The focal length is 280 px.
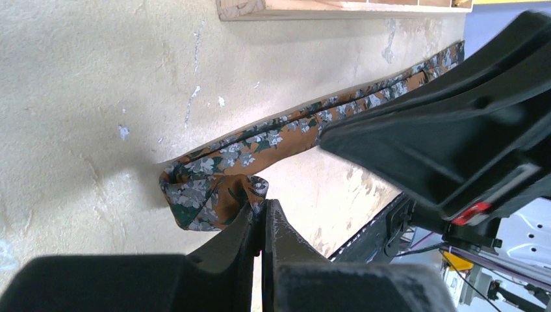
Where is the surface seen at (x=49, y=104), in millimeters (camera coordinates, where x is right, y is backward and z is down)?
(-116, -139, -27)

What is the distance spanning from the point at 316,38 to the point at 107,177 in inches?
8.44

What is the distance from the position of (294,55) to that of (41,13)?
0.18 metres

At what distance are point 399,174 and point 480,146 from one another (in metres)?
0.04

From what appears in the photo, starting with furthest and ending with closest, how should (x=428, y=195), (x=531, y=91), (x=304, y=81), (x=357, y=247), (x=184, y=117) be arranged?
(x=357, y=247), (x=304, y=81), (x=184, y=117), (x=428, y=195), (x=531, y=91)

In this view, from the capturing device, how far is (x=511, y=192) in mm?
143

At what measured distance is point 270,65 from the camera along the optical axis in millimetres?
234

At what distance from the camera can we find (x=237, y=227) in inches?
4.14

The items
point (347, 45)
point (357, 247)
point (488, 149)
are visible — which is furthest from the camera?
point (357, 247)

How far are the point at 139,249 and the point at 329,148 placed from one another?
5.61 inches

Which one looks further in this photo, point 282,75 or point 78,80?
point 282,75

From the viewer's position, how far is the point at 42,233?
0.15m

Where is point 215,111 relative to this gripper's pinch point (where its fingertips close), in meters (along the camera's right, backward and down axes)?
(-0.040, -0.059, -0.060)

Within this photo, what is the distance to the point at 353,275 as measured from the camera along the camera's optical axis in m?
0.03

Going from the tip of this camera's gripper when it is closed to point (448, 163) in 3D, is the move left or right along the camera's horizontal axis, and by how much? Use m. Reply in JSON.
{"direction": "right", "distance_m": 0.102}

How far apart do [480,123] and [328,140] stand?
0.07 metres

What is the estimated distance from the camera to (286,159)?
0.27m

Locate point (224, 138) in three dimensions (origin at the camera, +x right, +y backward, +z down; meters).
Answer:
(-0.043, -0.217, -0.016)

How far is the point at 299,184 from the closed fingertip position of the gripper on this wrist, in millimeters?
150

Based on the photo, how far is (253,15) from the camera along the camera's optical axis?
0.18 m

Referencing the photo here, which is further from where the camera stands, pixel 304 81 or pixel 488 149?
pixel 304 81

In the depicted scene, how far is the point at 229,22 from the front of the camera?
0.656 feet

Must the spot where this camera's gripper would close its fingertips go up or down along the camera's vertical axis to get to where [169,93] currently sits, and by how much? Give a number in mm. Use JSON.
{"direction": "up", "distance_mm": 67}

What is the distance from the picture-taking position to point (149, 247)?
192mm

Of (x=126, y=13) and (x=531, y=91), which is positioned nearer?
(x=531, y=91)

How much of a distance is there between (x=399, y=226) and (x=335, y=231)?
0.636 feet

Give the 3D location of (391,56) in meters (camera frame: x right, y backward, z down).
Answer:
(0.154, -0.383, -0.141)
